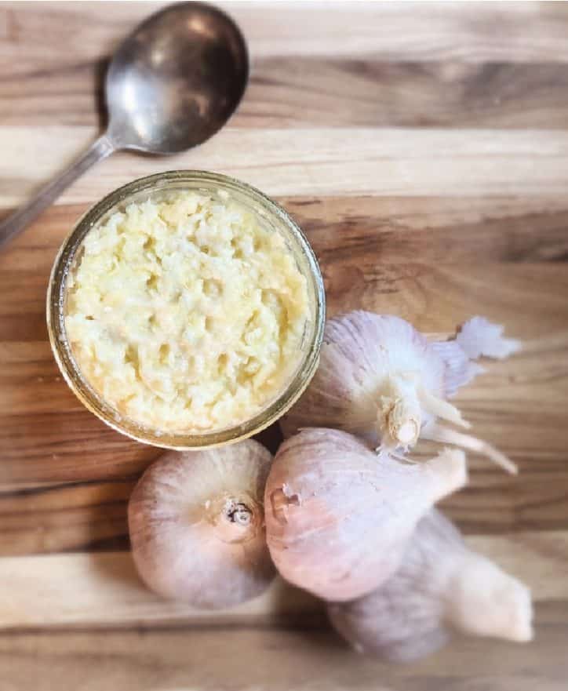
> Determine the physical width of the garlic stem @ column 468, row 445.
0.4 cm.
> Looking at this picture, how long is the garlic stem @ column 468, row 445?
3.0 cm.
> Could you tell me whether the minced garlic in jar @ column 185, row 311 would fit into a gap 2.7 cm wide?
No.
> I need the width of the glass jar @ column 266, row 220.
7.5 cm.
> So how far is the glass jar @ column 266, row 220 from the garlic stem @ column 468, row 445?
9.0 cm.
> From this vantage point, how far off is the garlic stem @ column 468, row 445?
36.5 cm.
> i need the depth for the glass jar @ column 266, row 220
34.4 cm.
